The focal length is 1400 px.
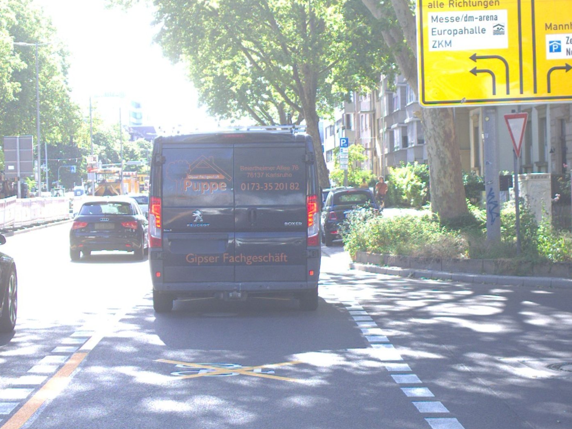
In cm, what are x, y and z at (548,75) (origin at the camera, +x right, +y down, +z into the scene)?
(453, -239, 2420)

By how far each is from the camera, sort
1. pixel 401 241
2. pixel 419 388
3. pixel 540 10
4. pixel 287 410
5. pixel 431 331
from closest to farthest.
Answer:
pixel 287 410 < pixel 419 388 < pixel 431 331 < pixel 540 10 < pixel 401 241

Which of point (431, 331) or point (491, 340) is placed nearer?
point (491, 340)

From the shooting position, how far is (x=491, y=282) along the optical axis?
22498 millimetres

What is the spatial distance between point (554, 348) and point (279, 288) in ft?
11.9

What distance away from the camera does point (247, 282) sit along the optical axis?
15.9 metres

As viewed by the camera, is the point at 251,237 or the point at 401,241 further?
the point at 401,241

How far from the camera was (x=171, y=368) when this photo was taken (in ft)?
39.2

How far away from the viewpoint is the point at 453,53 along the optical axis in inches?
959

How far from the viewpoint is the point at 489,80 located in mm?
24316

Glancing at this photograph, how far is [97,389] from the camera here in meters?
10.6

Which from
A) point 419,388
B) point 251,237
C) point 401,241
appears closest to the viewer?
point 419,388

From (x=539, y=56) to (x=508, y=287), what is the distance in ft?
15.8

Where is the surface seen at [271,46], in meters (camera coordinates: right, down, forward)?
(-0.64, -7.37, 61.75)

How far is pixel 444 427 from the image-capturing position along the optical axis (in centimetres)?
910

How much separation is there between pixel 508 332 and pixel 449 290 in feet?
19.1

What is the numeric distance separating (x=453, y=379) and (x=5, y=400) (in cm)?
366

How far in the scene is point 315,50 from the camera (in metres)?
59.2

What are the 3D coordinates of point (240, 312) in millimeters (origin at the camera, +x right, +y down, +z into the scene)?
(-553, 1180, 16970)

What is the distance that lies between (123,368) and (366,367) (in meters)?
2.10

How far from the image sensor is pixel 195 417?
31.0 feet

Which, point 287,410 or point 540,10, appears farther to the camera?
point 540,10

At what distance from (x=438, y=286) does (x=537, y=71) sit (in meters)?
4.99
